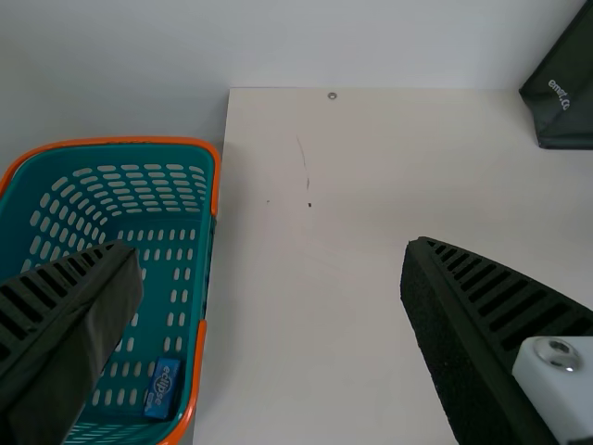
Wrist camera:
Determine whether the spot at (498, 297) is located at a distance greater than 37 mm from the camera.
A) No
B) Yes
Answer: B
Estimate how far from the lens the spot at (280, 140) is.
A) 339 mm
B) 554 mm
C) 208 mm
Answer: B
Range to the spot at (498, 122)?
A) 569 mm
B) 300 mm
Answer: A
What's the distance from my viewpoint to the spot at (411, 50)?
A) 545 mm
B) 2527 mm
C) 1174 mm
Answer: A
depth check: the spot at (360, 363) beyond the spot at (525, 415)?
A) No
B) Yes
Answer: B
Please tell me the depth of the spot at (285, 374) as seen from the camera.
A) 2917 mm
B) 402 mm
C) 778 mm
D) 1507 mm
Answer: B
